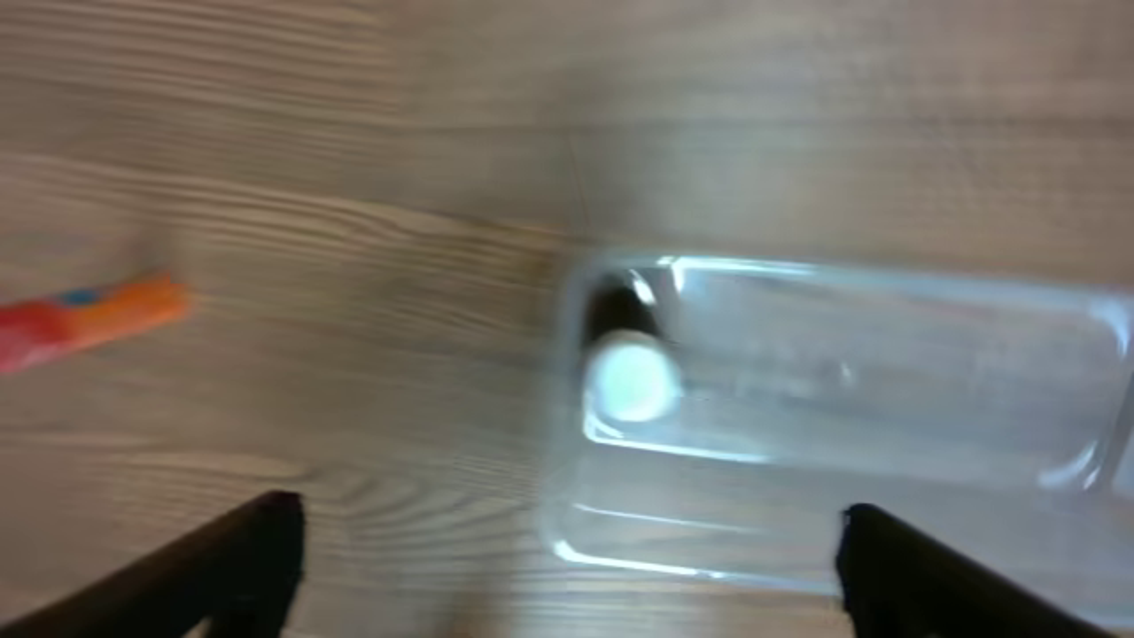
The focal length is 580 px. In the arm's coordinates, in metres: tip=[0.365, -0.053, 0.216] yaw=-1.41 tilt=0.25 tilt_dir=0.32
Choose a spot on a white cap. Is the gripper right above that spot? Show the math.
White cap: pixel (631, 369)
Spot straight below the gripper: (584, 298)
Offset right in the image ~ 0.018 m
Offset up in the image ~ -0.006 m
Image right, in the arm's axes = (cos(yaw), sin(yaw)) = (cos(-1.41), sin(-1.41)) = (0.160, -0.987)
Image up, in the arm's axes = (-sin(yaw), cos(yaw)) = (0.987, 0.160)
Move = offset right * image right + offset up * image up = 0.018 * (0.160, -0.987) + (-0.006) * (0.987, 0.160) = (-0.003, -0.019) m
Goal = tip + move = (0.365, -0.053) + (-0.003, -0.019) = (0.362, -0.072) m
Length of the move = sqrt((-0.003)**2 + (-0.019)**2) = 0.019 m
Lined up (within 0.02 m)? 0.019 < 0.02, so yes
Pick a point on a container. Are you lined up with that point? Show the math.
Container: pixel (911, 392)
Spot straight below the gripper: (584, 298)
Offset right in the image ~ 0.181 m
Offset up in the image ~ -0.050 m
Image right, in the arm's axes = (cos(yaw), sin(yaw)) = (cos(-1.41), sin(-1.41)) = (0.160, -0.987)
Image up, in the arm's axes = (-sin(yaw), cos(yaw)) = (0.987, 0.160)
Move = offset right * image right + offset up * image up = 0.181 * (0.160, -0.987) + (-0.050) * (0.987, 0.160) = (-0.020, -0.187) m
Goal = tip + move = (0.365, -0.053) + (-0.020, -0.187) = (0.345, -0.240) m
Length of the move = sqrt((-0.020)**2 + (-0.187)**2) = 0.188 m
Lined up (within 0.02 m)? 0.188 >= 0.02, so no
